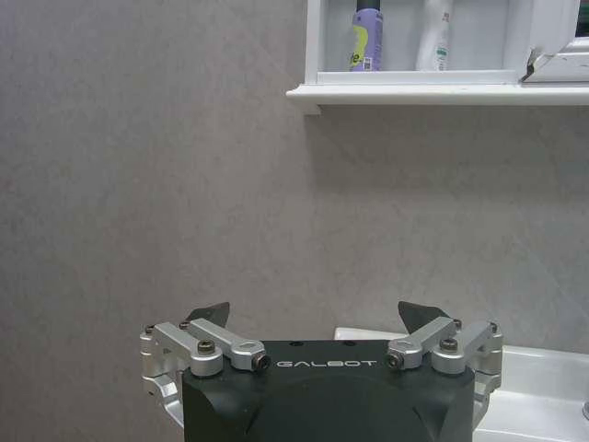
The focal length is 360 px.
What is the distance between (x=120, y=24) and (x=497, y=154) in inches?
26.83

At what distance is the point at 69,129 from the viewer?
0.691 metres

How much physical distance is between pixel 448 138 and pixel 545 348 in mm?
370

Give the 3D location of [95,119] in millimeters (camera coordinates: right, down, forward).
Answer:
(-381, -202, 677)

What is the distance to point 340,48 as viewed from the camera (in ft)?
1.881

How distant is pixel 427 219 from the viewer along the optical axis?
581mm

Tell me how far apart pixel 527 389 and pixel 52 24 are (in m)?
1.038

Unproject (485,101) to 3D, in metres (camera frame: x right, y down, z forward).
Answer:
(0.239, -0.157, 0.452)

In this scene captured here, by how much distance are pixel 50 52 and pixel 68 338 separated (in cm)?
57.4

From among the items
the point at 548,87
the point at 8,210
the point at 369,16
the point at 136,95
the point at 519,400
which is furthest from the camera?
the point at 8,210

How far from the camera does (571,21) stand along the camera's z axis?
1.357 ft

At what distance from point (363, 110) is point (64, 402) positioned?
869mm

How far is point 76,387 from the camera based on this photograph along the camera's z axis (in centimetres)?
77.2

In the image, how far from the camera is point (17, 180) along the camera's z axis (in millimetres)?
729

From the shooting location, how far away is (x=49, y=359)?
77.5 centimetres

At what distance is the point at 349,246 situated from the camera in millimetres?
614

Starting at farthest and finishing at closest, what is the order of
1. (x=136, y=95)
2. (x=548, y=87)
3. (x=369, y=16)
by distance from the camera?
(x=136, y=95) > (x=369, y=16) > (x=548, y=87)

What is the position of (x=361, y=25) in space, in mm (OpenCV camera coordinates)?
(92, -283, 505)

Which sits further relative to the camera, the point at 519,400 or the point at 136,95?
the point at 136,95

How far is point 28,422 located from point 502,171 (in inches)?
43.27

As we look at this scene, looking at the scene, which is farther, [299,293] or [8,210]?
[8,210]

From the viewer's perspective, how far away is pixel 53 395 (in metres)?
0.787

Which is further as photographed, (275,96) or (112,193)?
(112,193)
